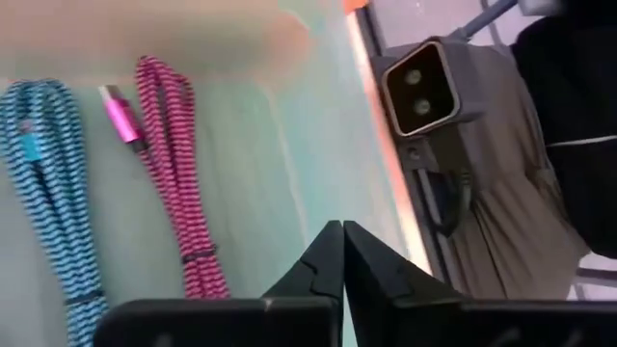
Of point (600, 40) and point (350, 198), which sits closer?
point (350, 198)

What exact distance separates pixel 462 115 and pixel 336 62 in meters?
0.08

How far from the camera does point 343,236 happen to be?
9.2 cm

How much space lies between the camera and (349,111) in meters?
0.19

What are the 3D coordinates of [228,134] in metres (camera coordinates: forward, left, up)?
(0.156, 0.041, 0.021)

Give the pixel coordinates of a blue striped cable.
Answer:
(53, 203)

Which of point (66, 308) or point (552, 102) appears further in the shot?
point (552, 102)

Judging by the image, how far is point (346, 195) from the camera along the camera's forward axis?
0.580 ft

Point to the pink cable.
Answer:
(178, 182)

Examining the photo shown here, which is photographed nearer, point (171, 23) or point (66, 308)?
point (66, 308)

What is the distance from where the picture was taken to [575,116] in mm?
497

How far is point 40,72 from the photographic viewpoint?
131 mm

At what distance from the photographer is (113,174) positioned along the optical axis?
13.0 centimetres

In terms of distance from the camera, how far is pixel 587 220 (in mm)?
543

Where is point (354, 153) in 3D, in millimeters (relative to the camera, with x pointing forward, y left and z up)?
(185, -26, 14)

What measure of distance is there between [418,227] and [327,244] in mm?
124

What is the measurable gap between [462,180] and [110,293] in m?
0.19

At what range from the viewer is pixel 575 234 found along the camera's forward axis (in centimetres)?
55.7

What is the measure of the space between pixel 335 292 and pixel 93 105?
135 mm
